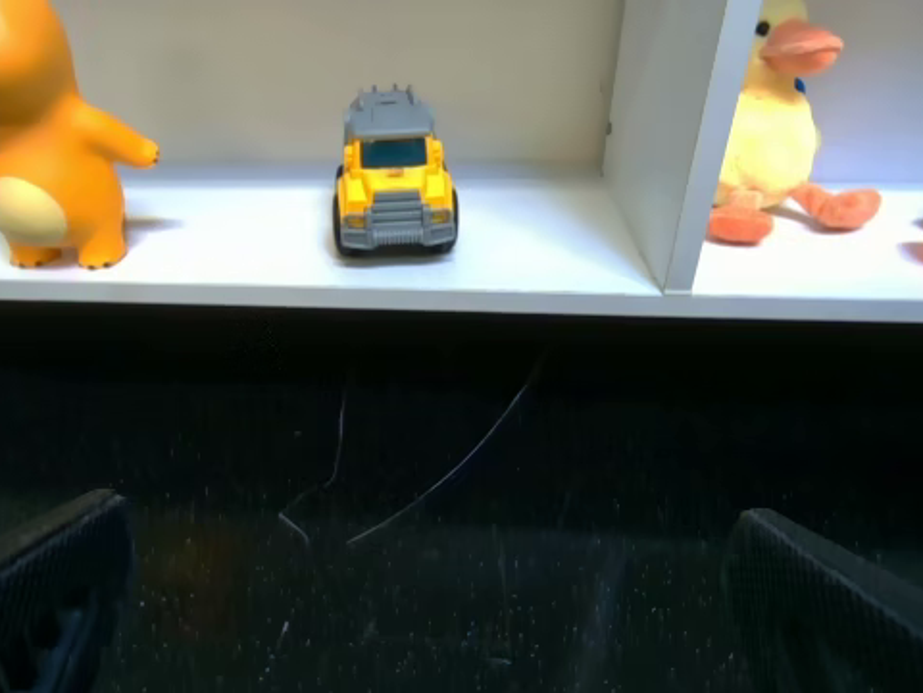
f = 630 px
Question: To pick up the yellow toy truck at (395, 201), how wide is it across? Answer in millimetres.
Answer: About 56 millimetres.

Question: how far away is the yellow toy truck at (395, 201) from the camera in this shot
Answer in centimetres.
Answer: About 29.5 centimetres.

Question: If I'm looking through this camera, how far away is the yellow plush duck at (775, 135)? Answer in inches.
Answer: About 12.7 inches.

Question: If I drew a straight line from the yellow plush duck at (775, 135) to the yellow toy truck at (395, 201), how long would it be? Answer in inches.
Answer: About 8.1 inches.

